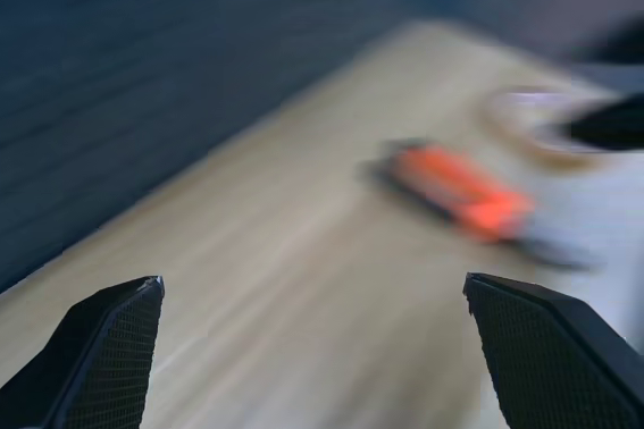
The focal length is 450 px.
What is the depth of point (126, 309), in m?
0.082
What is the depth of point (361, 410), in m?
0.229
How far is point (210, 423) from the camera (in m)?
0.215
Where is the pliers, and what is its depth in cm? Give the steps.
Pixel: (461, 191)
Opposite edges: (388, 147), (585, 268)
Size in the image = sqrt((585 - 388)^2 + (268 - 147)^2) = 231 px
Real size: about 16.3 cm
Depth = focal length * real size / size in the image = 450 * 16.3 / 231 = 31.8 cm
